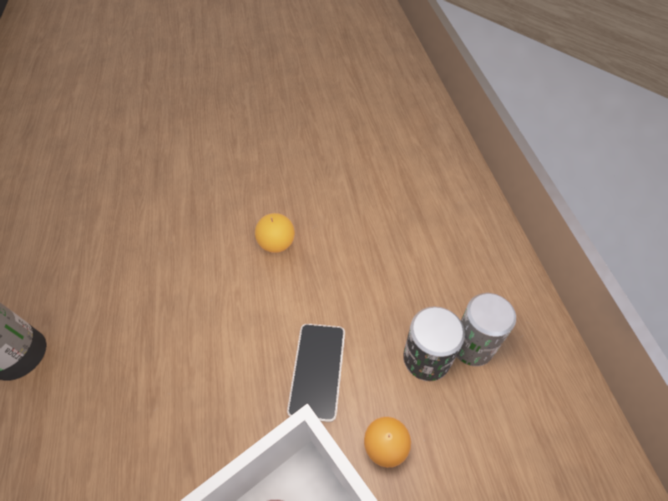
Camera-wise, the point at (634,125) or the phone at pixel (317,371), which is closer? phone at pixel (317,371)
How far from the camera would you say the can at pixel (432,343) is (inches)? 23.9
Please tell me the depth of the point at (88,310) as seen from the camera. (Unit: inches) 30.5
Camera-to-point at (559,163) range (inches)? 75.0
